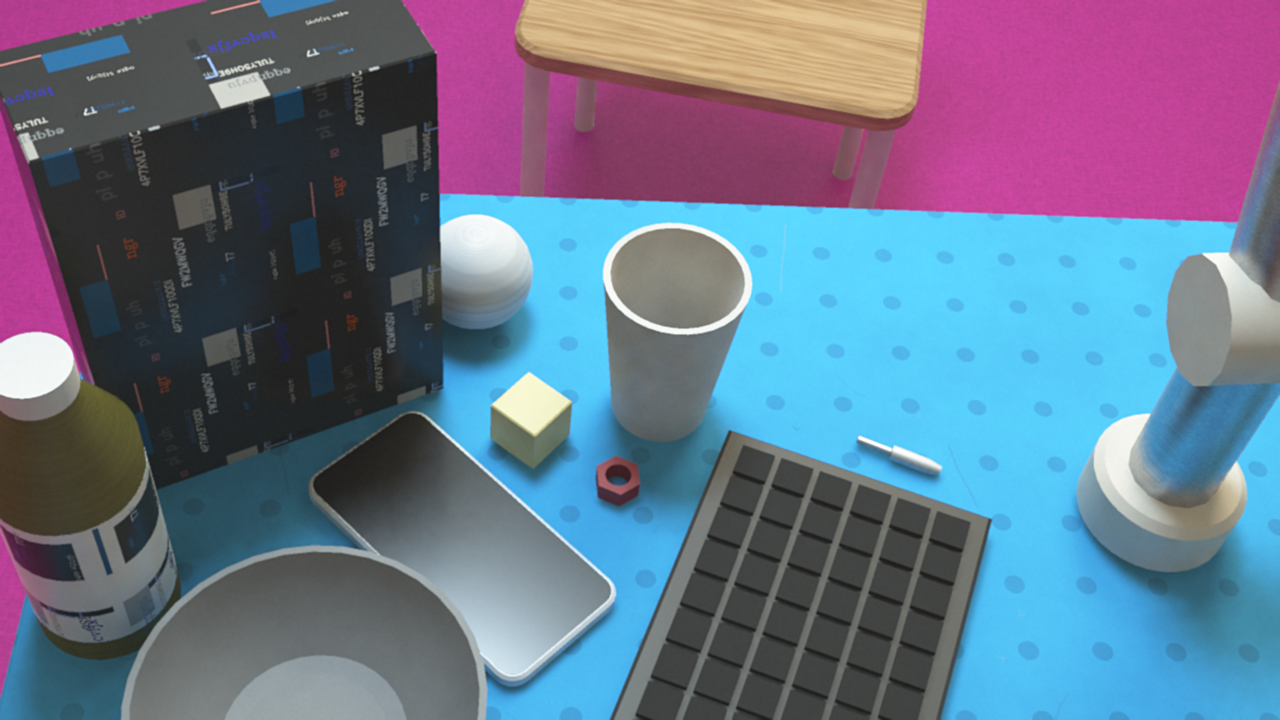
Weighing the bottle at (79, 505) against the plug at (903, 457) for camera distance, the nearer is the bottle.
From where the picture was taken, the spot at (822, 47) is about 1.706 meters away.
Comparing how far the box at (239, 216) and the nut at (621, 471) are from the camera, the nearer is the box.
